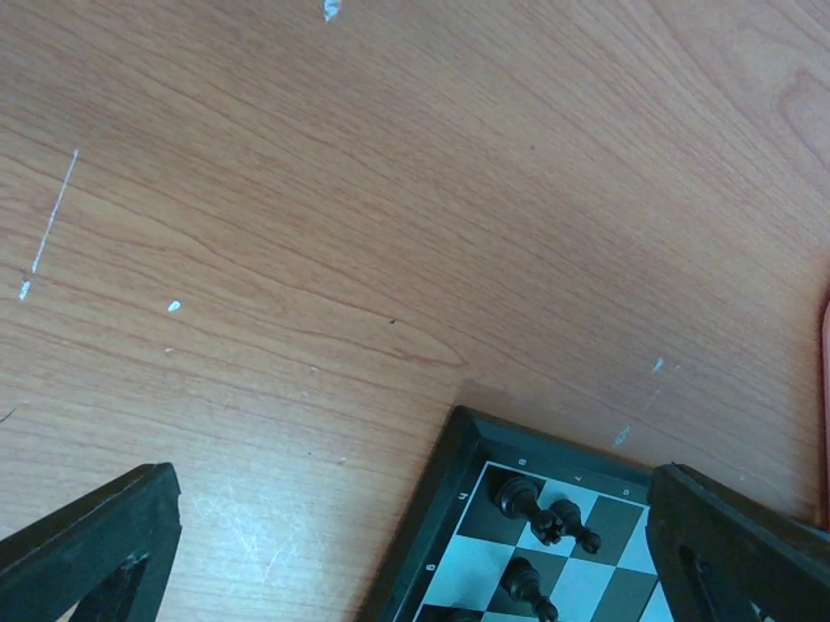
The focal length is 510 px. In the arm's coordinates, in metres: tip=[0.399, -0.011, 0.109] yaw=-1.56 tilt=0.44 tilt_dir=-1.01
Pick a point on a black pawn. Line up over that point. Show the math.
Black pawn: pixel (584, 538)
Spot straight below the gripper: (315, 358)
Gap right in the image ≈ 0.099 m
Gap up in the image ≈ -0.078 m
Image right, in the arm's axes = (cos(yaw), sin(yaw)) = (cos(-1.56), sin(-1.56)) = (0.011, -1.000)
Image up, in the arm's axes = (-sin(yaw), cos(yaw)) = (1.000, 0.011)
Move = gap right * image right + gap up * image up = 0.099 * (0.011, -1.000) + (-0.078) * (1.000, 0.011) = (-0.077, -0.100) m
Target = tip + move = (0.399, -0.011) + (-0.077, -0.100) = (0.322, -0.111) m
Distance to move = sqrt((-0.077)^2 + (-0.100)^2) = 0.126 m
Lined up before moving (within 0.02 m)? 0.126 >= 0.02, so no
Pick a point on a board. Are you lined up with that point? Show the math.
Board: pixel (454, 547)
Spot straight below the gripper: (315, 358)
Gap right in the image ≈ 0.049 m
Gap up in the image ≈ -0.081 m
Image right, in the arm's axes = (cos(yaw), sin(yaw)) = (cos(-1.56), sin(-1.56)) = (0.011, -1.000)
Image up, in the arm's axes = (-sin(yaw), cos(yaw)) = (1.000, 0.011)
Move = gap right * image right + gap up * image up = 0.049 * (0.011, -1.000) + (-0.081) * (1.000, 0.011) = (-0.080, -0.050) m
Target = tip + move = (0.399, -0.011) + (-0.080, -0.050) = (0.319, -0.061) m
Distance to move = sqrt((-0.080)^2 + (-0.050)^2) = 0.094 m
Lined up (within 0.02 m)? 0.094 >= 0.02, so no
